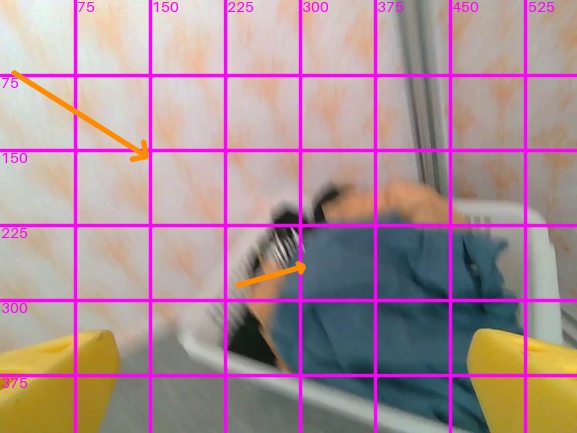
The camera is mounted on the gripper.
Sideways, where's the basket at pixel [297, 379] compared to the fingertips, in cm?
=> Right 0.5 centimeters
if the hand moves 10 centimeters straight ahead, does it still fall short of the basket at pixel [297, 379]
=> Yes
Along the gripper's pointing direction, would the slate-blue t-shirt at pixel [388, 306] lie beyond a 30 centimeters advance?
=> No
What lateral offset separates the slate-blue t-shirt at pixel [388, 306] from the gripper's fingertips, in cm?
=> Right 8.6 centimeters
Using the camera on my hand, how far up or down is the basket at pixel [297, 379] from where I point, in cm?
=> Down 20.2 centimeters
